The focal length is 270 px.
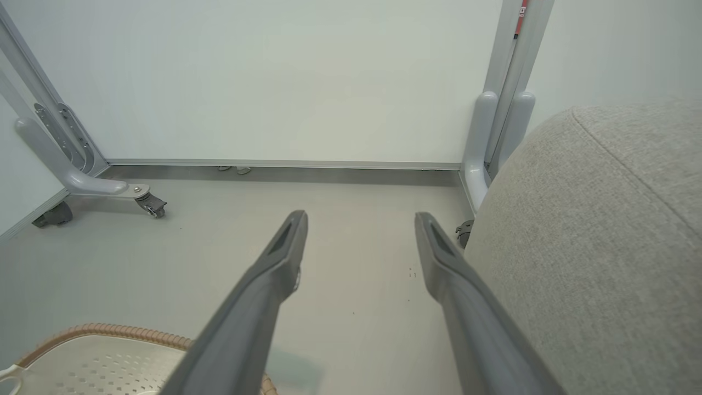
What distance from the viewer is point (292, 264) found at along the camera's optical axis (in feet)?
0.288

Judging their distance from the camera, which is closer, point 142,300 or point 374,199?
point 142,300

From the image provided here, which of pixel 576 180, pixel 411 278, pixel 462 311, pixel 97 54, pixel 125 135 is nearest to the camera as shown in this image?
pixel 462 311

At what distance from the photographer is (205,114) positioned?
1.941ft

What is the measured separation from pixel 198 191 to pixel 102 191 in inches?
7.86

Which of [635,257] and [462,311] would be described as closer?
[462,311]

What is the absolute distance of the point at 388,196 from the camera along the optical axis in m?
0.637

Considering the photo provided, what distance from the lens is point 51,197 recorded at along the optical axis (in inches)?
22.45

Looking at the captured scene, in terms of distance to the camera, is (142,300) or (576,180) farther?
(142,300)

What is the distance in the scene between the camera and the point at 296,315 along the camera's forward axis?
43.1 centimetres

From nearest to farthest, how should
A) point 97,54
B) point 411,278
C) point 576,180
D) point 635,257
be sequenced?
1. point 635,257
2. point 576,180
3. point 411,278
4. point 97,54

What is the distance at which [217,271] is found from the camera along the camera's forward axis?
50.8cm

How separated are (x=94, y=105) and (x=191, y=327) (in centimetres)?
58.2

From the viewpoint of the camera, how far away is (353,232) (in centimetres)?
55.7

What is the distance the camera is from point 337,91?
528 millimetres

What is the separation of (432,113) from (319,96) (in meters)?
0.229

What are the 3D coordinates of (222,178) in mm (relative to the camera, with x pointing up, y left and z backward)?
(55, 354, -743)

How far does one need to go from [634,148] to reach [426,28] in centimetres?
38.7

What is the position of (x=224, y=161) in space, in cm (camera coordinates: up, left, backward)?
(9.3, 31.7, -67.0)

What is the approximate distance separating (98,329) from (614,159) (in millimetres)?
472

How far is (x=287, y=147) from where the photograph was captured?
622 mm

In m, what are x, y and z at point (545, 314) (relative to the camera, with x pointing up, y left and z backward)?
(-0.072, -0.121, -0.163)

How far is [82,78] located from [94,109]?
0.247 ft
